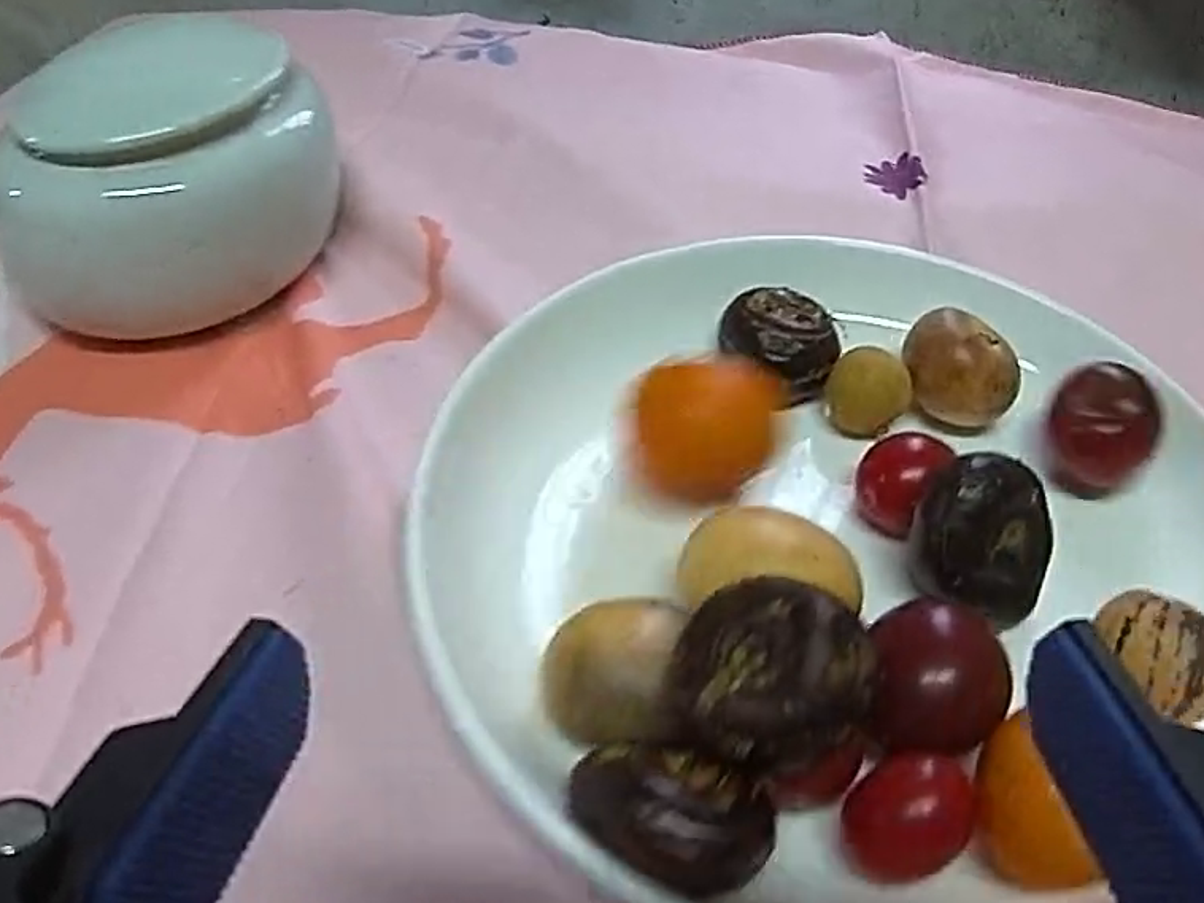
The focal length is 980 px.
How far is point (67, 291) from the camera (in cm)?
28.9
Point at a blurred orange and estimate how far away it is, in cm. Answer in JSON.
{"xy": [702, 426], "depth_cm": 26.3}
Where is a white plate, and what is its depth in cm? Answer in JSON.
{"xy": [504, 555], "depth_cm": 25.5}
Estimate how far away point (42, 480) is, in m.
0.258
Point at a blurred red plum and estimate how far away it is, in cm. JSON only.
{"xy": [1103, 426], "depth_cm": 28.4}
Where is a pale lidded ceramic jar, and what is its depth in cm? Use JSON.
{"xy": [164, 197], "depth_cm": 28.3}
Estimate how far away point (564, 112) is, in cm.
44.9
